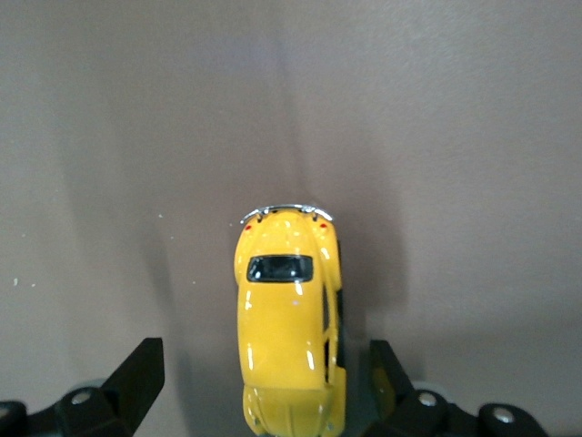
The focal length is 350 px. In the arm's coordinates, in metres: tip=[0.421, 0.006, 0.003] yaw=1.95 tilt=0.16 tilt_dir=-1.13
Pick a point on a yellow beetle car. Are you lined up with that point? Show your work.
Yellow beetle car: pixel (287, 273)
Where the gripper would land: (269, 348)
Error right in the picture ≈ 0.012 m
Error up in the picture ≈ 0.040 m
Picture right, in the arm's axes = (cos(yaw), sin(yaw)) = (cos(1.95), sin(1.95)) = (-0.370, 0.929)
Picture up, in the arm's axes = (-sin(yaw), cos(yaw)) = (-0.929, -0.370)
Move = error right × picture right + error up × picture up = 0.012 × (-0.370, 0.929) + 0.040 × (-0.929, -0.370) = (-0.042, -0.004) m
Target = tip + move = (0.421, 0.006) + (-0.042, -0.004) = (0.379, 0.002) m
Length of the move = √((-0.042)² + (-0.004)²) = 0.042 m
Lined up (within 0.02 m)? 0.042 ≥ 0.02, so no
